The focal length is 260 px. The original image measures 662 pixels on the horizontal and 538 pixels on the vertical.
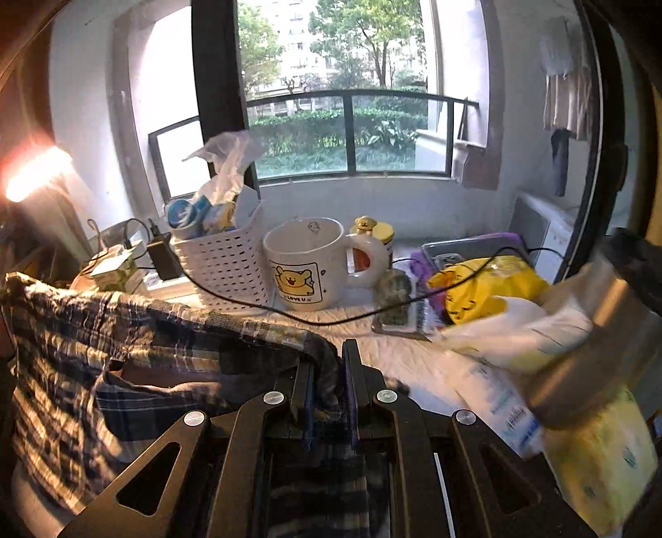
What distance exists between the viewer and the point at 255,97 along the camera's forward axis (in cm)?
143.0

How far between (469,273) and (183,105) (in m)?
2.114

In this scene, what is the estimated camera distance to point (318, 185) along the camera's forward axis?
1750 millimetres

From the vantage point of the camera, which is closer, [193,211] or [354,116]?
[193,211]

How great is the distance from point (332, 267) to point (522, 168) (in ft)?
6.206

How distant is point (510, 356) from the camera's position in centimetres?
14.0

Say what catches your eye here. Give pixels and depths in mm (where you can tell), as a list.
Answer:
- steel flask (600, 344)
- pants (104, 339)
- bear mug (306, 265): 275 mm
- white basket (228, 265): 263 mm

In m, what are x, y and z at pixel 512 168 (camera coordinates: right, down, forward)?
(1.354, -0.841, 1.360)

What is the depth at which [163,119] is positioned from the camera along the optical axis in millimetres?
1338

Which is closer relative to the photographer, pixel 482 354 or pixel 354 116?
pixel 482 354

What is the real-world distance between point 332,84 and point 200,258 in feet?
6.030

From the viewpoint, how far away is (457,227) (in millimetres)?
1812

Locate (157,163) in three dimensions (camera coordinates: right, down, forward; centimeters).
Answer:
(-134.3, -95.1, 152.0)

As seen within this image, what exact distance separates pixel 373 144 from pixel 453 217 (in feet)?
2.724

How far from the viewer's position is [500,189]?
5.007 feet

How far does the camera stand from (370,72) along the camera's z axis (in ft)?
4.556

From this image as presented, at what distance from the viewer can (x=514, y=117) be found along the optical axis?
112.1 centimetres
